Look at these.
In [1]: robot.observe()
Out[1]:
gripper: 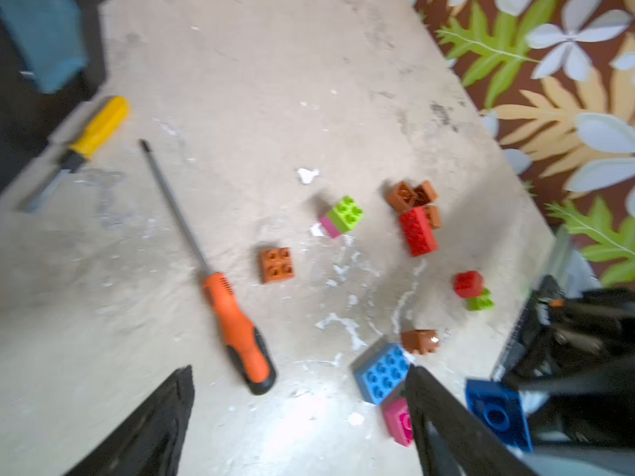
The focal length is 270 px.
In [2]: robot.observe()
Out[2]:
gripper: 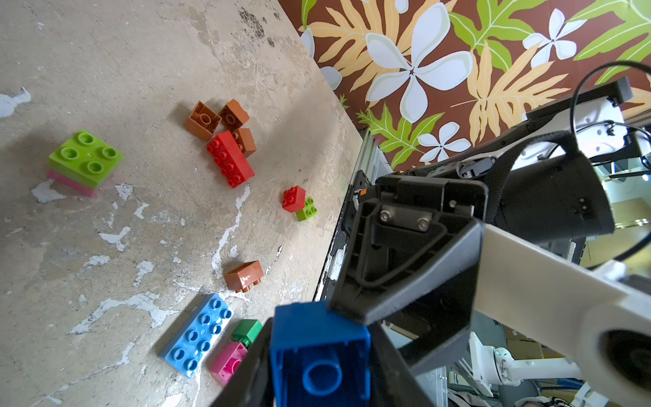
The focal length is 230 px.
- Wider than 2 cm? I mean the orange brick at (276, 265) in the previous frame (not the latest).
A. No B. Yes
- B
